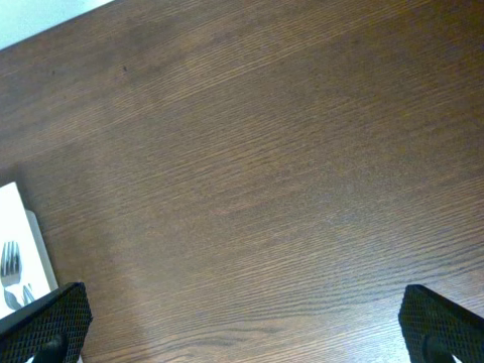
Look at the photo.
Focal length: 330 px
Operator: would 100 mm of forward travel leave the gripper short of the fork at (x=12, y=262)
Answer in JSON.
Robot: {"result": true}
Operator: How far do I shift left or right to line up with the fork at (x=12, y=262)? (in millimetres) Answer in JSON. Positive means right.
Robot: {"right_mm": -256}
